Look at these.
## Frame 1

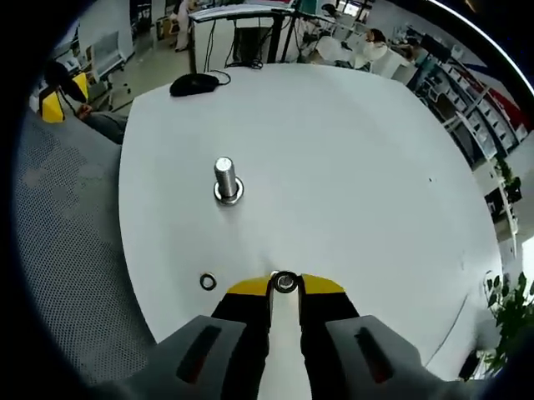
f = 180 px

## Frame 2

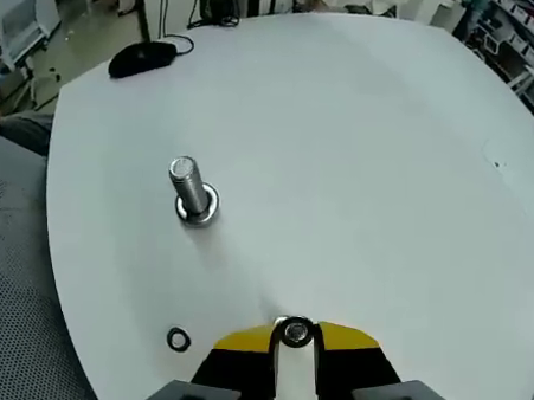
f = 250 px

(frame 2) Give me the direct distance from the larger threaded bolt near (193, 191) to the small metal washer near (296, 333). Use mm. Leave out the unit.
111

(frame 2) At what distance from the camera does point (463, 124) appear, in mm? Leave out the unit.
311

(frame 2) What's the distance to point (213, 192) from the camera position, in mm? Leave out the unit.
202

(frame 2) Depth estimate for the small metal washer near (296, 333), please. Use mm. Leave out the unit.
117

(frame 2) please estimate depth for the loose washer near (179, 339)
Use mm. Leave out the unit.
162

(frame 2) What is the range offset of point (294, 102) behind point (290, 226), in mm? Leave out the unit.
73

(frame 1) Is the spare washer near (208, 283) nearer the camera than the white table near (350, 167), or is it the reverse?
spare washer

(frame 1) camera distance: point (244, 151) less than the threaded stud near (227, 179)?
No.

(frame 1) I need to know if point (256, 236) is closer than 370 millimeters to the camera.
Yes.

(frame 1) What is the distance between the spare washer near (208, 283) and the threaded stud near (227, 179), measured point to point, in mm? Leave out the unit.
115

